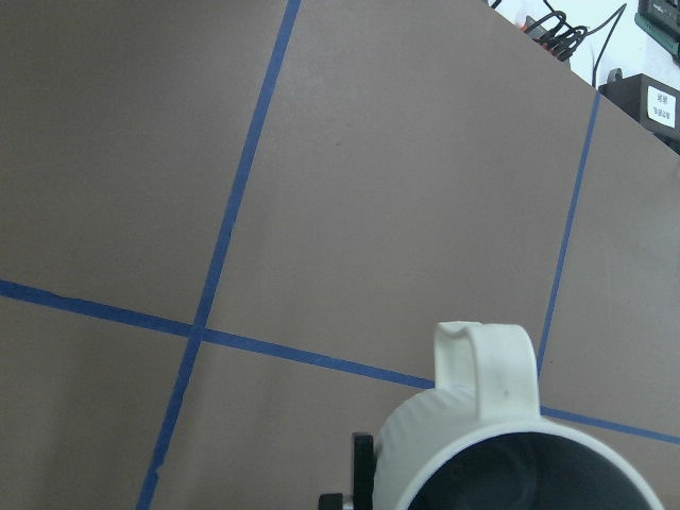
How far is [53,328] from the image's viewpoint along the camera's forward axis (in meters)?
0.33

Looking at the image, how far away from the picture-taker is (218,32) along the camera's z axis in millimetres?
381

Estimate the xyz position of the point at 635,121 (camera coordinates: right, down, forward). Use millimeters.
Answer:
(438, -202, 730)

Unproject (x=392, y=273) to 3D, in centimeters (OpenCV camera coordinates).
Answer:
(4.9, 1.5, 46.7)

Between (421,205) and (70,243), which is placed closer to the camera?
(70,243)

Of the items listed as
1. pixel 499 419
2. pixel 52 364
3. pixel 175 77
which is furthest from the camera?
pixel 175 77

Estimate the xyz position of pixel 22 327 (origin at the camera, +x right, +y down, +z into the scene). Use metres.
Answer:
(-0.207, 0.045, 0.320)

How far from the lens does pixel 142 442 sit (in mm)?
358

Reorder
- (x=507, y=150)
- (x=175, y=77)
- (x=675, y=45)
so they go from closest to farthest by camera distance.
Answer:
(x=175, y=77) < (x=507, y=150) < (x=675, y=45)

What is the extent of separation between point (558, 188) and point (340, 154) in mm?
296

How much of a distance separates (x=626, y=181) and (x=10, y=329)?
0.69 m

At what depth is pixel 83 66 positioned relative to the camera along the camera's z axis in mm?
335

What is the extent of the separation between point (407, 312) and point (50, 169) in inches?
12.49

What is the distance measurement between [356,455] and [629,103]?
0.77 m

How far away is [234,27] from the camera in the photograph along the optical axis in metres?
0.39

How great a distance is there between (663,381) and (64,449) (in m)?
0.75

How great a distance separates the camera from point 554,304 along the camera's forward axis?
584 millimetres

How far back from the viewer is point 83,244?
33.7 cm

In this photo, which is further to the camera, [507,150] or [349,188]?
[507,150]

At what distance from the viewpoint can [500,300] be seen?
53.9cm

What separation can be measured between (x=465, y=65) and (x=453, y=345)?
413 mm

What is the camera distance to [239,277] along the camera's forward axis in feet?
1.29

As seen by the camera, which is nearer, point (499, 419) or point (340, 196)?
point (499, 419)
